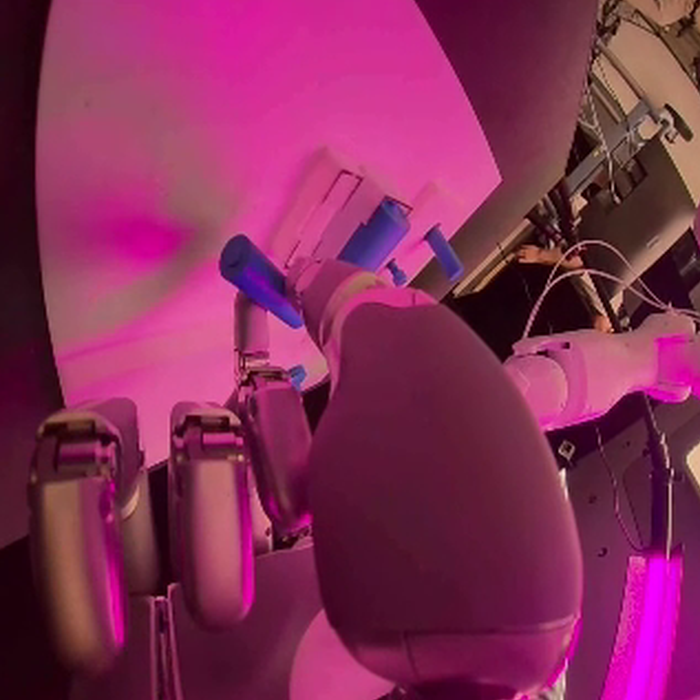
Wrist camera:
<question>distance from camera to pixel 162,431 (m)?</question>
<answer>0.228 m</answer>
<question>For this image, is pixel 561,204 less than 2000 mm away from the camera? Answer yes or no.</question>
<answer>Yes</answer>
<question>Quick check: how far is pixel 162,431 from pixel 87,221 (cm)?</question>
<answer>19.9 cm</answer>
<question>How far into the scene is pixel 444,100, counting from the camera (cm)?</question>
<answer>15.1 cm</answer>
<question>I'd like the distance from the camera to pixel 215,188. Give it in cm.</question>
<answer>10.6 cm</answer>
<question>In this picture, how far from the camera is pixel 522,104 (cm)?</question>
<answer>20.6 cm</answer>
